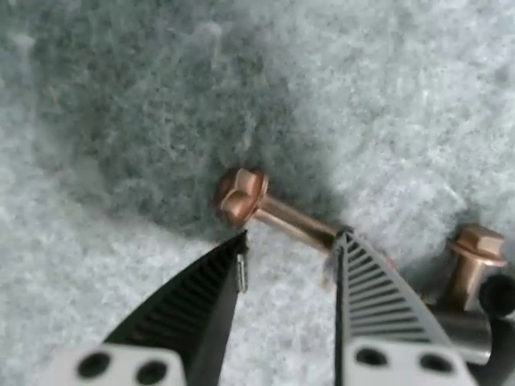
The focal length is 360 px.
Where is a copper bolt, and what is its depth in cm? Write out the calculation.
Pixel: (478, 244)
Endpoints: (471, 307), (481, 226)
Size in pixels = sqrt((481 - 471)^2 + (307 - 226)^2) = 82 px
Physical size ≈ 3.1 cm
Distance from the camera = focal length * physical size / size in pixels = 360 * 3.1 / 82 = 13.6 cm
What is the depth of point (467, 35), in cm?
12.3
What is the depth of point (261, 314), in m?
0.13
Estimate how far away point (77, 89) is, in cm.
10.4
